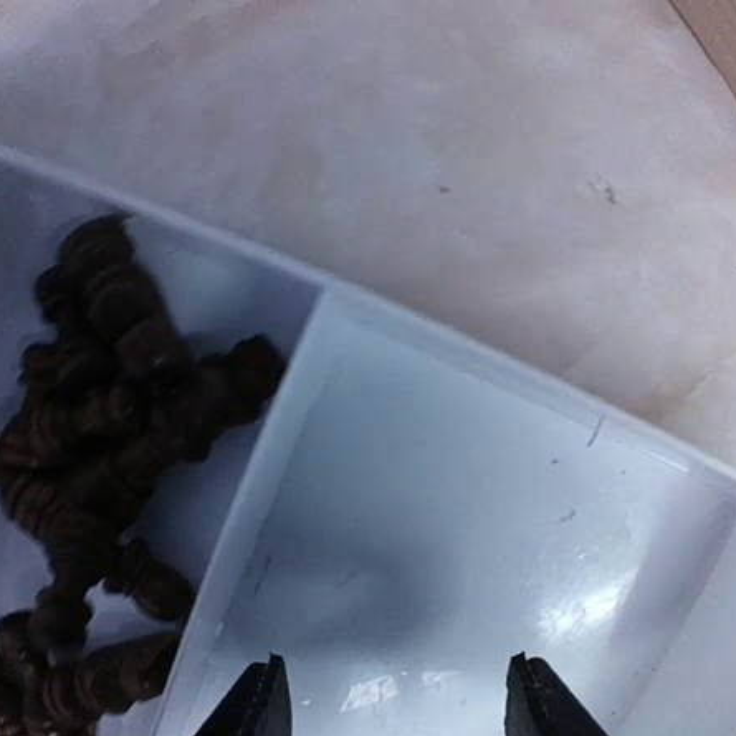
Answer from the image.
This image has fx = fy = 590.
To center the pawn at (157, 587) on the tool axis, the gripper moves 5.0 centimeters left and 0.1 centimeters up.
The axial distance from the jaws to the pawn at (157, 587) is 2.2 centimeters.
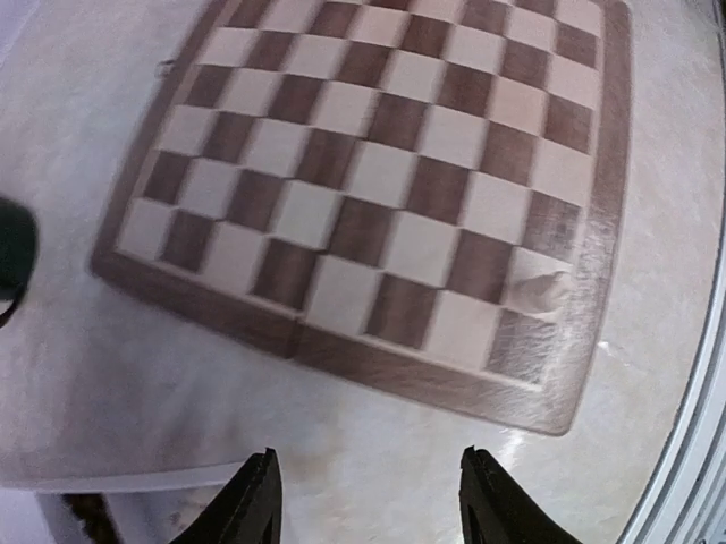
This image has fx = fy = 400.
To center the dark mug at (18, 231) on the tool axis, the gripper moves 25.5 centimeters left and 1.9 centimeters up.
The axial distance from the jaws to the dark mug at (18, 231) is 14.7 centimeters.
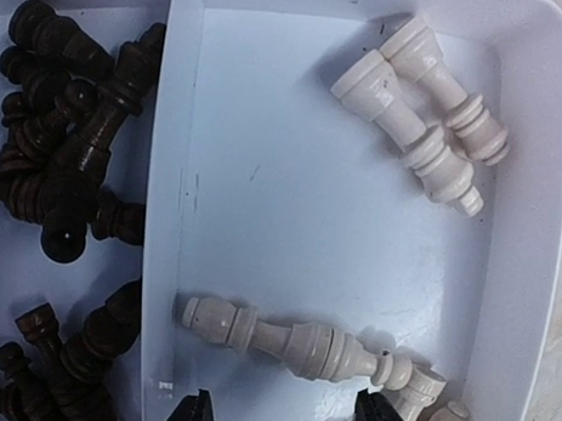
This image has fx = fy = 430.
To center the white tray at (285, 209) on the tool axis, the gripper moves 0.1 centimeters right and 2.9 centimeters up.
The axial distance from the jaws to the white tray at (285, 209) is 5.0 centimeters.
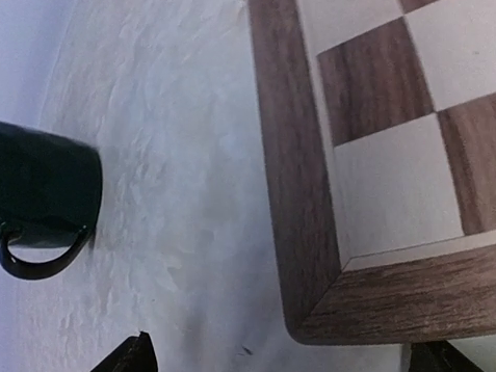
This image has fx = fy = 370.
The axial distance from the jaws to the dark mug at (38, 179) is 11.7 centimeters.
